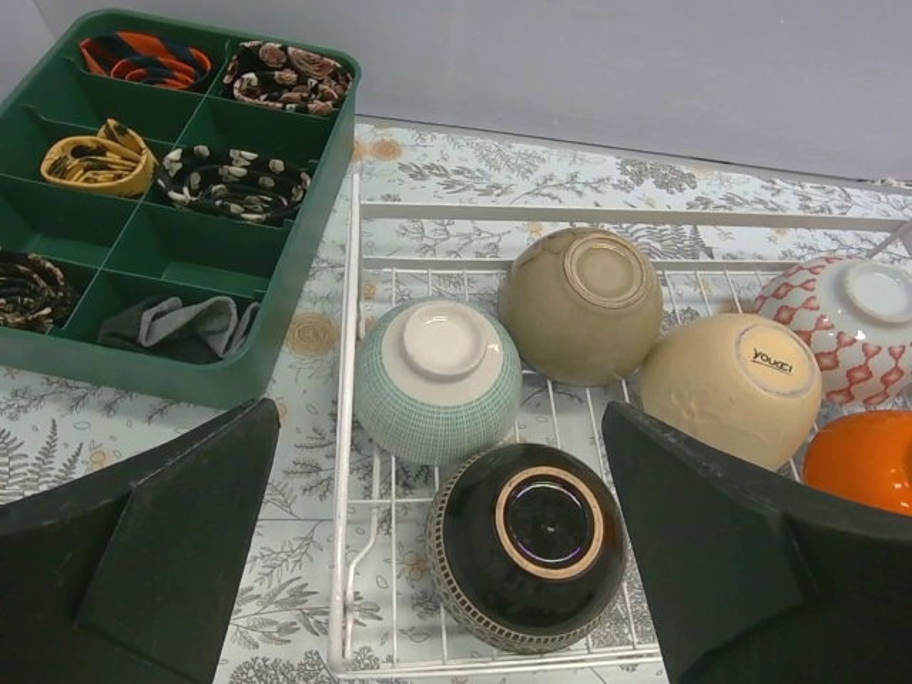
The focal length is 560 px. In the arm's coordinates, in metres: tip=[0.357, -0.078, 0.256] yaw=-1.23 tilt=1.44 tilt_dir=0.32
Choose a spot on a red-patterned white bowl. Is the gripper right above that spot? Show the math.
Red-patterned white bowl: pixel (844, 305)
Where the gripper would land: (397, 561)
Error right in the image ≈ 0.281 m
Error up in the image ≈ 0.152 m
Image right, in the arm's axes = (cos(yaw), sin(yaw)) = (cos(-1.23), sin(-1.23)) = (0.334, -0.942)
Image up, in the arm's axes = (-sin(yaw), cos(yaw)) = (0.942, 0.334)
Move = error right × image right + error up × image up = 0.281 × (0.334, -0.942) + 0.152 × (0.942, 0.334) = (0.237, -0.214) m
New position = tip + move = (0.357, -0.078) + (0.237, -0.214) = (0.594, -0.292) m
Distance to move = √(0.237² + (-0.214)²) = 0.319 m
Lined up (within 0.02 m)? 0.319 ≥ 0.02, so no
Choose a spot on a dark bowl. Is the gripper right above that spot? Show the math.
Dark bowl: pixel (523, 520)
Where the gripper would land: (397, 561)
Error right in the image ≈ 0.057 m
Error up in the image ≈ 0.007 m
Image right, in the arm's axes = (cos(yaw), sin(yaw)) = (cos(-1.23), sin(-1.23)) = (0.334, -0.942)
Image up, in the arm's axes = (-sin(yaw), cos(yaw)) = (0.942, 0.334)
Move = error right × image right + error up × image up = 0.057 × (0.334, -0.942) + 0.007 × (0.942, 0.334) = (0.026, -0.051) m
New position = tip + move = (0.357, -0.078) + (0.026, -0.051) = (0.383, -0.129) m
Distance to move = √(0.026² + (-0.051)²) = 0.057 m
Lined up (within 0.02 m)? 0.057 ≥ 0.02, so no
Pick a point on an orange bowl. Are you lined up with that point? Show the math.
Orange bowl: pixel (859, 456)
Where the gripper would land: (397, 561)
Error right in the image ≈ 0.273 m
Error up in the image ≈ 0.057 m
Image right, in the arm's axes = (cos(yaw), sin(yaw)) = (cos(-1.23), sin(-1.23)) = (0.334, -0.942)
Image up, in the arm's axes = (-sin(yaw), cos(yaw)) = (0.942, 0.334)
Move = error right × image right + error up × image up = 0.273 × (0.334, -0.942) + 0.057 × (0.942, 0.334) = (0.145, -0.238) m
New position = tip + move = (0.357, -0.078) + (0.145, -0.238) = (0.502, -0.316) m
Distance to move = √(0.145² + (-0.238)²) = 0.279 m
Lined up (within 0.02 m)? 0.279 ≥ 0.02, so no
